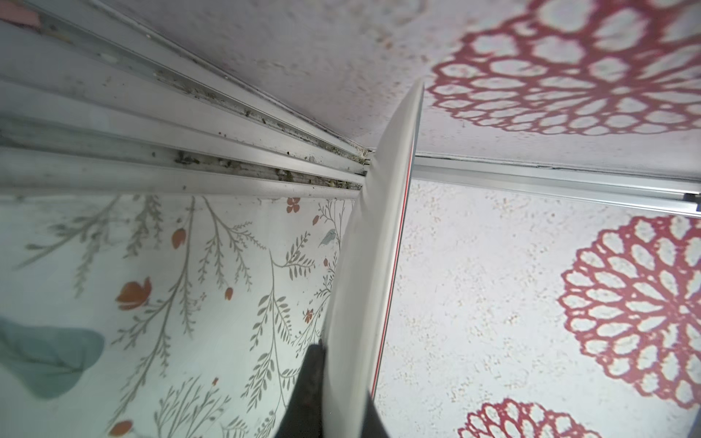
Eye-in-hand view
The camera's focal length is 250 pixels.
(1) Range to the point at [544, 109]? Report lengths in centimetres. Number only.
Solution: 14.9
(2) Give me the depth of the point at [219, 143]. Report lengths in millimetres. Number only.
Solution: 133
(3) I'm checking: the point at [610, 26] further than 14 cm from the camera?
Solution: no
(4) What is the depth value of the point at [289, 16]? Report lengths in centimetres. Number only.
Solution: 10.2
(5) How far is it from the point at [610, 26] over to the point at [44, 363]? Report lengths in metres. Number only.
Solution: 0.208
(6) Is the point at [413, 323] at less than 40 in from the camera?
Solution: yes
